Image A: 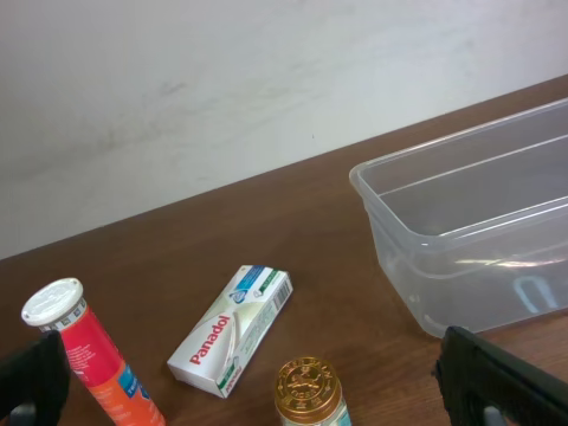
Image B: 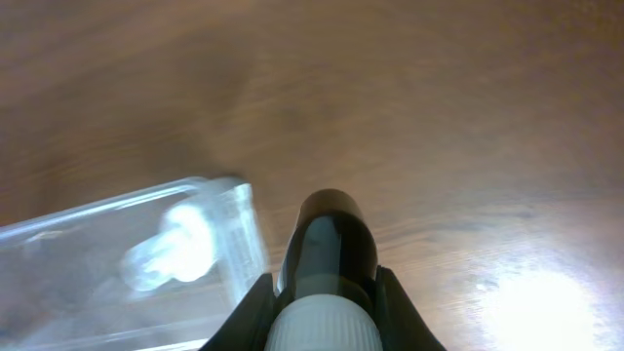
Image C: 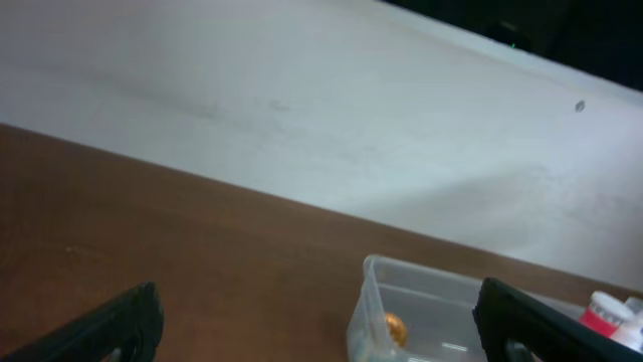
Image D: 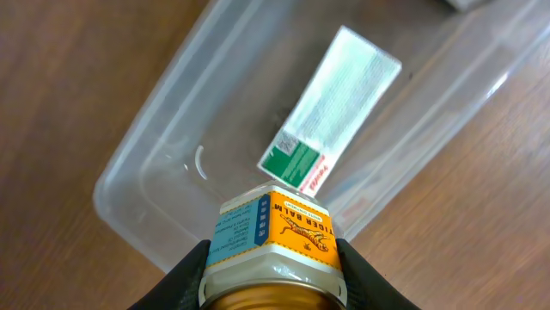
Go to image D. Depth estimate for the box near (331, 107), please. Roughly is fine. 0.20 meters
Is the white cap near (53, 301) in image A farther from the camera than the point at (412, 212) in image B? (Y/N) N
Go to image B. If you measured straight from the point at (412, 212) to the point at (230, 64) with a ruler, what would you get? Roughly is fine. 0.24 meters
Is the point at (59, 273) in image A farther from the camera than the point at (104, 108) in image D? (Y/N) Y
